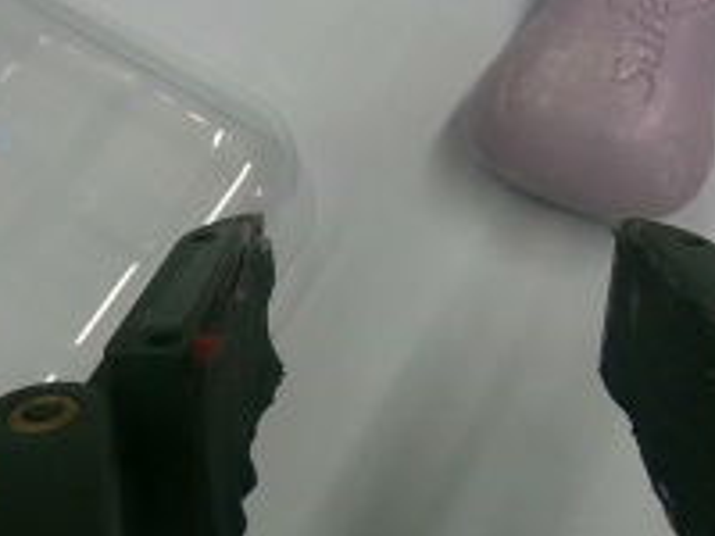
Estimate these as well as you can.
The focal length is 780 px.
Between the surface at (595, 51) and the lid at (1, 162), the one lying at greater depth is the lid at (1, 162).
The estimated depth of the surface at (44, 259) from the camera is 18.8 centimeters.
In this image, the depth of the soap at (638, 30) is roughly 15.5 centimeters.
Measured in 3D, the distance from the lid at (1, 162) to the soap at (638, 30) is 15.5 centimeters.
